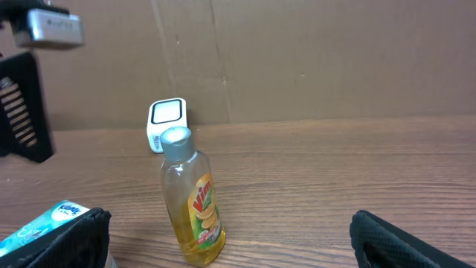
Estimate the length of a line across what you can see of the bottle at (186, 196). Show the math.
Physical size ≈ 5.2 cm
Edges: (165, 201), (214, 190)
Size in the image = sqrt((214 - 165)^2 + (201 - 190)^2) = 50 px
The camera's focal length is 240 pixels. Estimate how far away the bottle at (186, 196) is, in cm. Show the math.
Depth = focal length * physical size / size in the image = 240 * 5.2 / 50 = 25.0 cm
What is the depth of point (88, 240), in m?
0.082
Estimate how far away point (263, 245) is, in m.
0.297
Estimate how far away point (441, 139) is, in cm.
45.3
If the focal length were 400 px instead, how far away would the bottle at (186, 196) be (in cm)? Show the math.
Depth = focal length * physical size / size in the image = 400 * 5.2 / 50 = 41.6 cm
